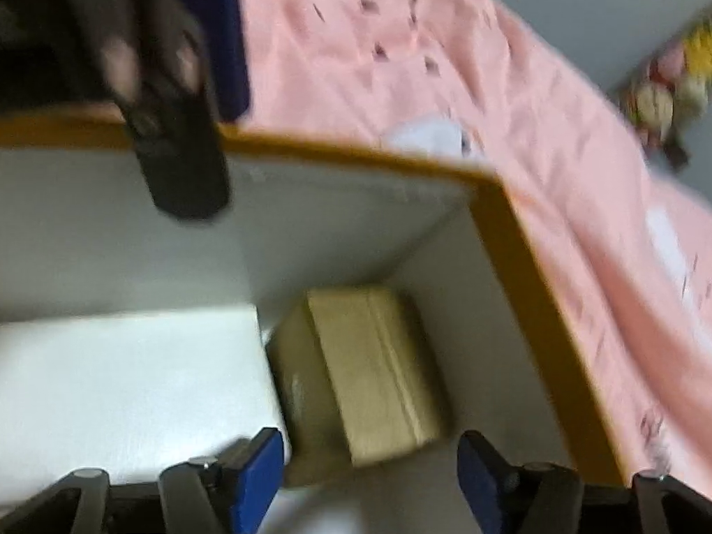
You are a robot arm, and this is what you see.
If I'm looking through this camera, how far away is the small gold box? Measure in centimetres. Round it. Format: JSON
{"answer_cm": 16}

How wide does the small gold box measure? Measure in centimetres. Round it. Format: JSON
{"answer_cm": 5}

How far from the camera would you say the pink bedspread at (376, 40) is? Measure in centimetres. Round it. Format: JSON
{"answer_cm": 33}

